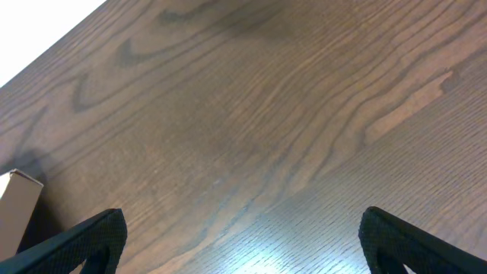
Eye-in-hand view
The box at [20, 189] appears at a camera distance of 30cm.
The arm's lateral step to align the jaws with the box is 27cm left.
